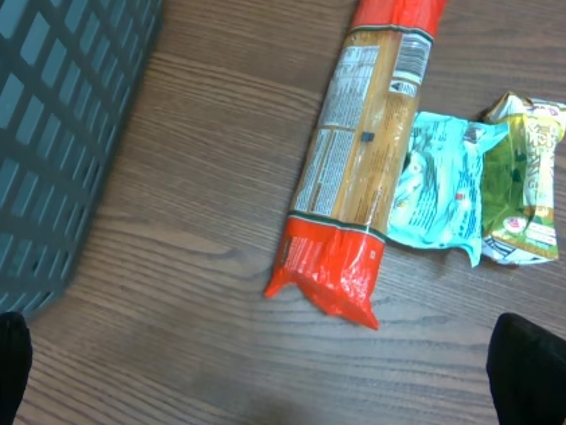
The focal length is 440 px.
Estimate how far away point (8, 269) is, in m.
0.25
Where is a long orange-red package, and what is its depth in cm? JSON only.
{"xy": [332, 245], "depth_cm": 32.5}
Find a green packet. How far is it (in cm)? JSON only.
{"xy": [520, 238], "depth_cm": 31.3}
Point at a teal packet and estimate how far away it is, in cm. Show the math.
Location: (433, 221)
Opposite edges: (431, 248), (460, 119)
Size in pixels = √((460 − 431)² + (248 − 119)²) = 132 px
True size ≈ 10.9 cm
Distance from the camera = focal length × true size / size in pixels = 440 × 10.9 / 132 = 36.3 cm
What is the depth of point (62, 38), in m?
0.24
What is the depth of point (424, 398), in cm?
33.0
